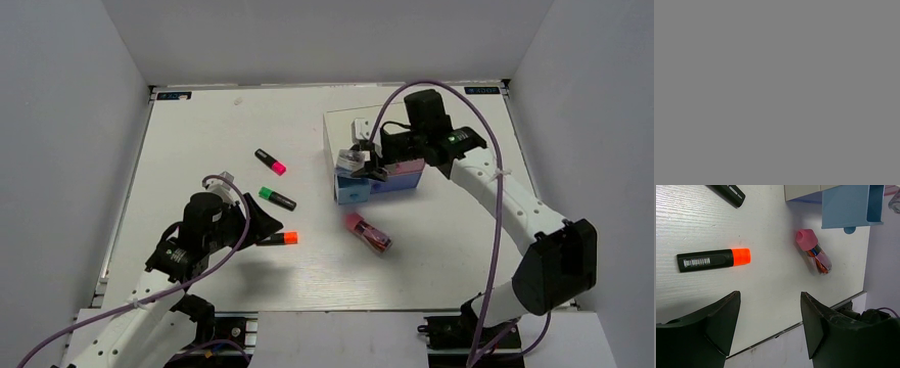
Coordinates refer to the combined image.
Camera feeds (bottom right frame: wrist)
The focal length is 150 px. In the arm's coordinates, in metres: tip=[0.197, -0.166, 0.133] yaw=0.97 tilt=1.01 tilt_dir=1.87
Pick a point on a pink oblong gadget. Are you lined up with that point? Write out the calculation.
Pink oblong gadget: at (814, 256)
Spot straight below the gripper: (718, 279)
Error right in the image: about 0.210 m
Error up in the image: about 0.036 m
Image right, in the arm's axes = (cos(yaw), sin(yaw)) = (cos(0.97), sin(0.97)) = (0.565, 0.825)
Image up, in the arm's axes = (-sin(yaw), cos(yaw)) = (-0.825, 0.565)
Move = error right * image right + error up * image up = 0.210 * (0.565, 0.825) + 0.036 * (-0.825, 0.565) = (0.089, 0.194) m
Goal = tip + move = (0.197, -0.166) + (0.089, 0.194) = (0.286, 0.028) m
Length of the move = sqrt(0.089^2 + 0.194^2) = 0.213 m
Lined up (within 0.02 m)? 0.213 >= 0.02, so no
